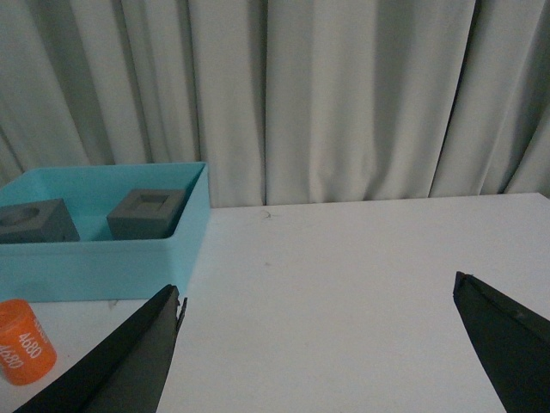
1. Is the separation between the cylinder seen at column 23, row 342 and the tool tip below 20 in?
Yes.
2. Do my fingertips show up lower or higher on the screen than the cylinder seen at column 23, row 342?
Higher.
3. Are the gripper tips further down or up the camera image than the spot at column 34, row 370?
Up.
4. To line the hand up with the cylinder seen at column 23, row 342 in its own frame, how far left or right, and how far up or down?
10.3 in left, 8.5 in down.
